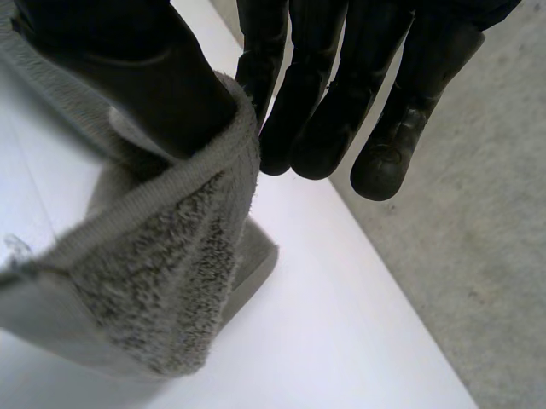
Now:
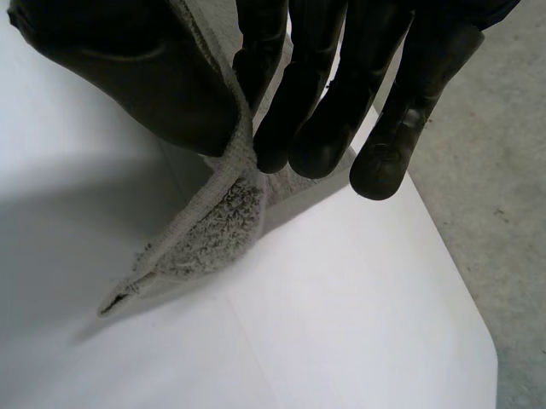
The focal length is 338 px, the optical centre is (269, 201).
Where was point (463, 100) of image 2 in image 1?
[420, 187]
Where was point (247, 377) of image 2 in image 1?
out of view
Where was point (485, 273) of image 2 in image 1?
[471, 357]
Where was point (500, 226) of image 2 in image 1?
[476, 307]
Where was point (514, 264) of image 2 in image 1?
[497, 347]
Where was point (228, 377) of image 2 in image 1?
out of view
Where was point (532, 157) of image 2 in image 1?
[492, 239]
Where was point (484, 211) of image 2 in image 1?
[458, 293]
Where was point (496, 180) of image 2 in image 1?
[463, 262]
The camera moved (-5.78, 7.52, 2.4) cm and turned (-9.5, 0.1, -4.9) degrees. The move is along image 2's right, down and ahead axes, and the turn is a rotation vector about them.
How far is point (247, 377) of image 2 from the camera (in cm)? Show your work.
Same point in image 1: out of view, so can't triangulate
Estimated depth ≈ 20.5 cm
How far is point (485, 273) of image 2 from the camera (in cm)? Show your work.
Same point in image 1: (471, 357)
Lens distortion: small
Corrected for the turn = (471, 357) rotated by (9.5, -0.1, 4.9) degrees = (447, 308)
Shift in x = 447 - 485 = -38 px
Pixels from centre = 447 - 269 = 178 px
Depth = (focal length · move right - pixels from centre · move ahead) / shift = (338 · (-5.78) - 178 · 2.4) / (-38) = (-1953.64 - 427.2) / (-38) = -2380.84 / (-38) = 62.7 cm
